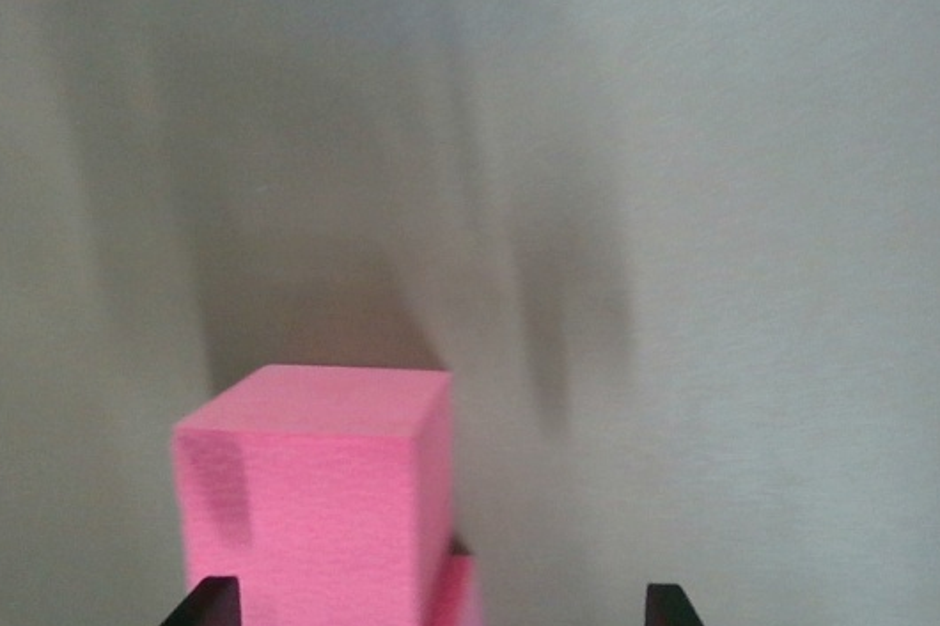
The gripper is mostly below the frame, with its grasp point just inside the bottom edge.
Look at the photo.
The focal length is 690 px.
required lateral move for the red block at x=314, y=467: Left
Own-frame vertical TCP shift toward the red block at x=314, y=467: Up
